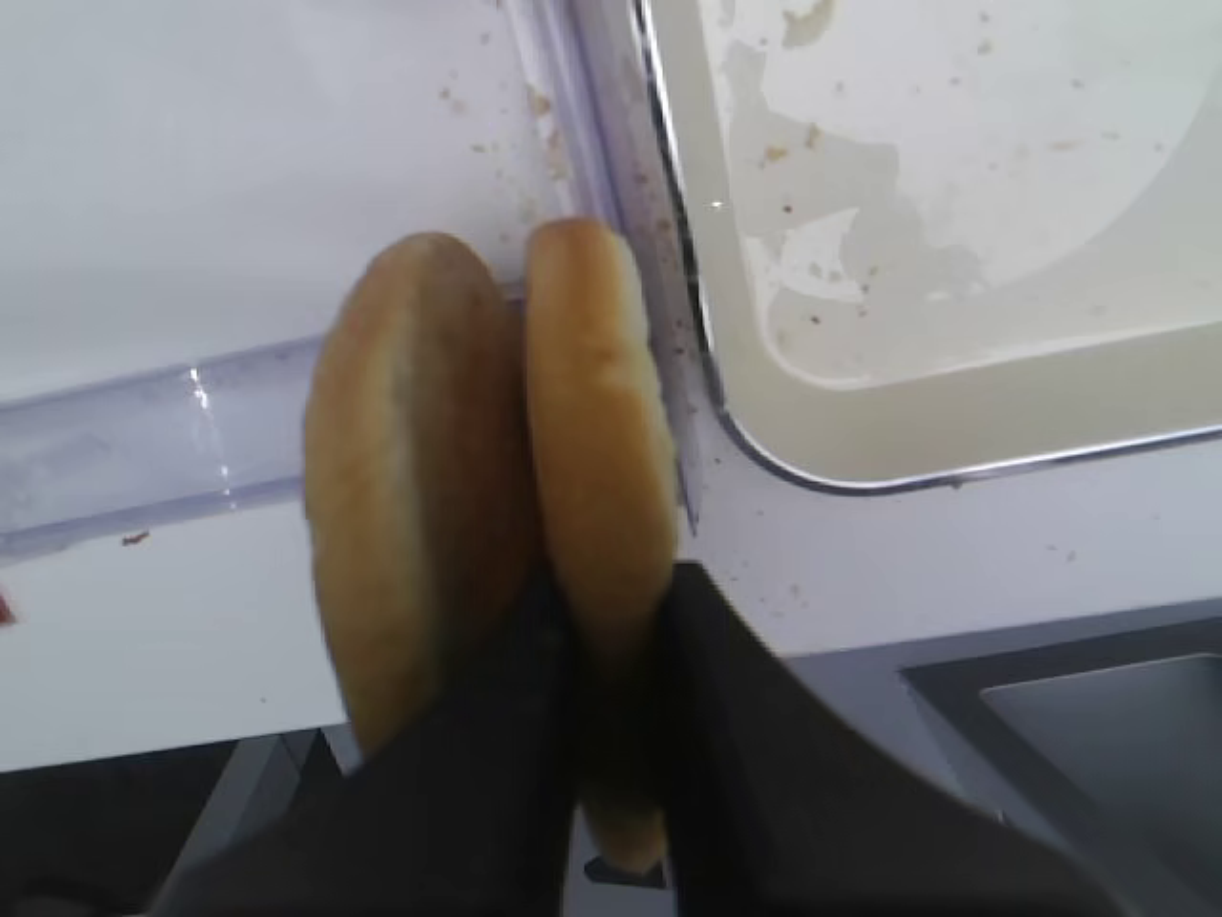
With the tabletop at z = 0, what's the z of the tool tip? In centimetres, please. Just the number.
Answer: 8.2
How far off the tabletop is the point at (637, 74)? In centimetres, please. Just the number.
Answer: 0.0
